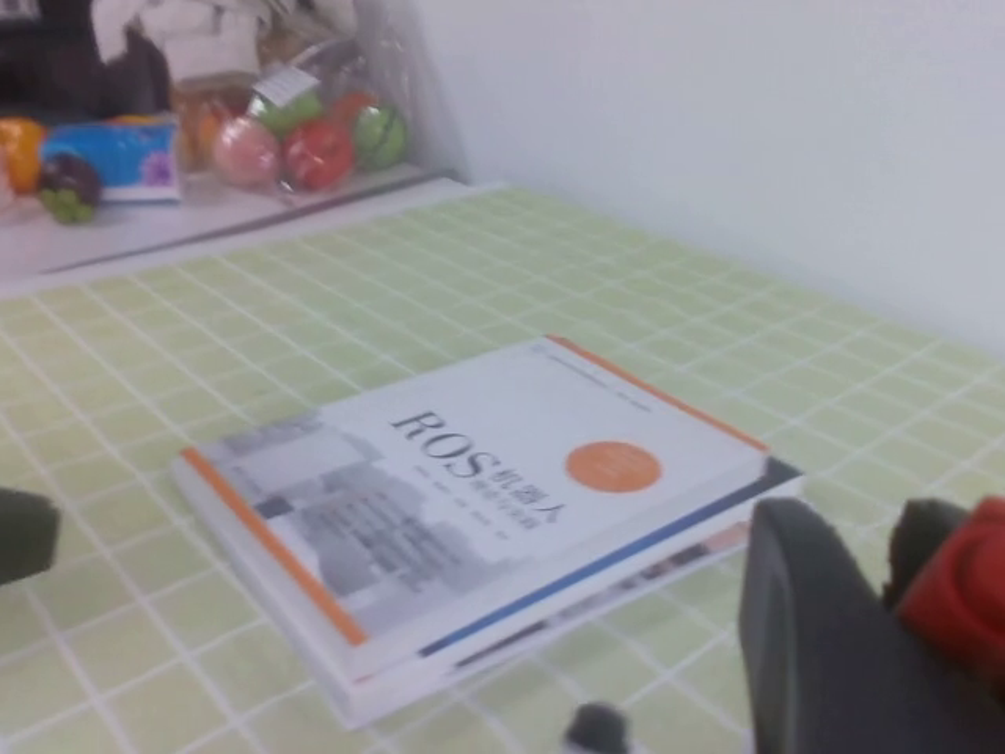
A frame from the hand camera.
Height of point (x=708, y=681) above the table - 0.0 centimetres
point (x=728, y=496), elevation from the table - 1.9 centimetres
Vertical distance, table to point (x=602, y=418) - 3.7 centimetres
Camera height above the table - 30.8 centimetres
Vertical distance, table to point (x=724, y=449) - 3.8 centimetres
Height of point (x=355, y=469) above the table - 3.7 centimetres
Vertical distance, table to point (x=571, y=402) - 3.8 centimetres
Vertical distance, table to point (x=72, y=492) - 0.0 centimetres
